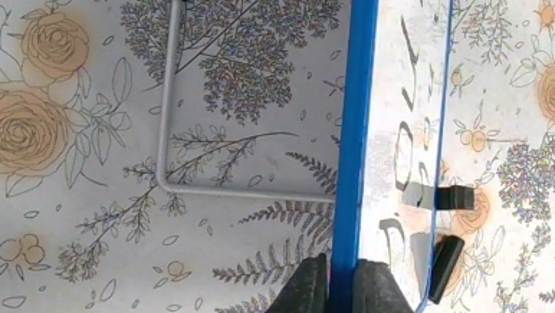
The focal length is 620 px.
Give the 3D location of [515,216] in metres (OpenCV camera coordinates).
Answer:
(0.157, 0.039, 0.390)

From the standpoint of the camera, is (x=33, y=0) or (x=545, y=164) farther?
(x=545, y=164)

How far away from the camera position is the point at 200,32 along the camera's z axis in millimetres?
310

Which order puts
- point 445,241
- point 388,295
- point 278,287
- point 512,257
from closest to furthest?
point 388,295
point 278,287
point 445,241
point 512,257

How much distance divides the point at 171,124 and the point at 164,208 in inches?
1.60

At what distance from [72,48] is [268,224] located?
0.124 meters

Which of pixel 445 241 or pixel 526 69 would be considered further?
pixel 526 69

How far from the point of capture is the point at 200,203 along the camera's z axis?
31.1cm

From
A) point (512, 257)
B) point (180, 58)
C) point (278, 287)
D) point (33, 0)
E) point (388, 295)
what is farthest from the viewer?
point (512, 257)

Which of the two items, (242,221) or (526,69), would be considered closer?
(242,221)

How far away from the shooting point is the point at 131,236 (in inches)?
11.74

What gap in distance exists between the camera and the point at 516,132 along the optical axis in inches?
15.36

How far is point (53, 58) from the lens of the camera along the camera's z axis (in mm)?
286

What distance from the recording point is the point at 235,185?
0.317 m

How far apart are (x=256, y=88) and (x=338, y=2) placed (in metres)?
0.067

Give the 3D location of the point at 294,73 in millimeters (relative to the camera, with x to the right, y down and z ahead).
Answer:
(10, -43, 328)

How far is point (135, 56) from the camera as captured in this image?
0.980ft

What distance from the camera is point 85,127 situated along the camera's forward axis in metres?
0.291

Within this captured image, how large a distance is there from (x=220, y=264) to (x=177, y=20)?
0.120 m

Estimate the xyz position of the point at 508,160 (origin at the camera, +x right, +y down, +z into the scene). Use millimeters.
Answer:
(150, 2, 388)

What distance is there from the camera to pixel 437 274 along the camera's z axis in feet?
1.168

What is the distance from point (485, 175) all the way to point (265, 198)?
0.491 ft

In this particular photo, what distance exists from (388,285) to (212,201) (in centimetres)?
20.4
